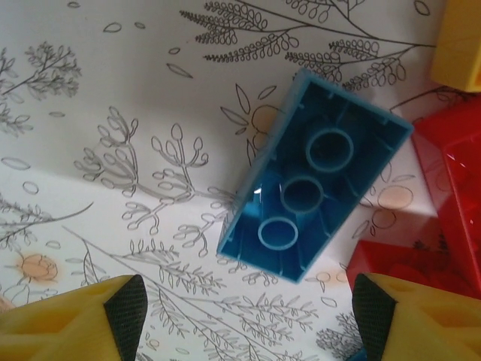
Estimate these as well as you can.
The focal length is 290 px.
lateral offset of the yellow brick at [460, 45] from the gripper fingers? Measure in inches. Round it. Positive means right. 2
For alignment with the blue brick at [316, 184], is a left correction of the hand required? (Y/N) N
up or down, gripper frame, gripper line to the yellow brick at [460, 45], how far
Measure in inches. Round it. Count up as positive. 3
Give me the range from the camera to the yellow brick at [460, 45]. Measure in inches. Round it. 3
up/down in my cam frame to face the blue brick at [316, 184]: up
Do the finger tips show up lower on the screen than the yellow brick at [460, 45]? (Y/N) Y
